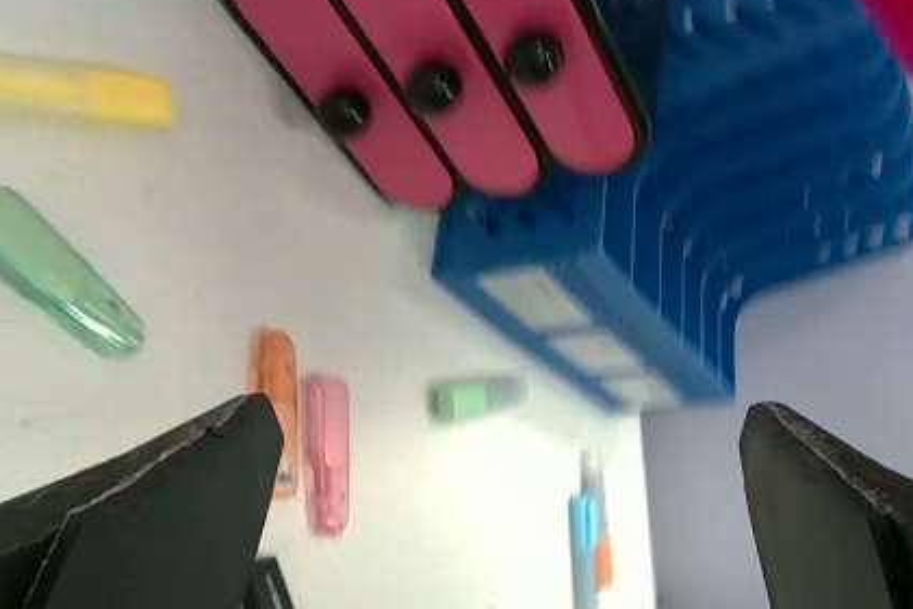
The orange highlighter at (276, 358) sits 0.433 meters from the camera.
Along the camera's viewing axis, the pink-tipped marker at (324, 391) is 0.461 meters out.
To grasp the pink-tipped marker at (324, 391), the jaws have to slide left.
To grasp the orange highlighter at (276, 358), the jaws have to slide left.
